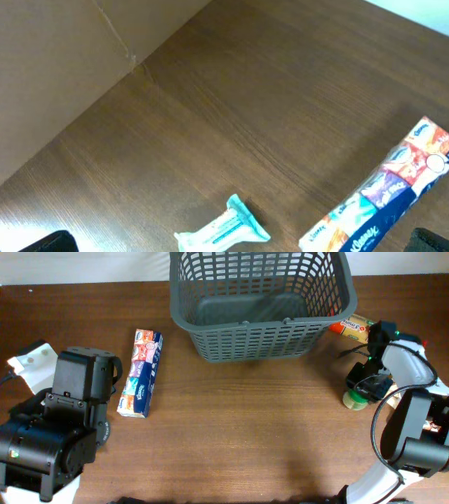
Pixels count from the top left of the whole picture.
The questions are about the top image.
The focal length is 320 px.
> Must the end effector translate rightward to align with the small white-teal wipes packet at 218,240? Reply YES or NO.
NO
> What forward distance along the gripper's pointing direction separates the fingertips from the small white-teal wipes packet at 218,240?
about 10.0in
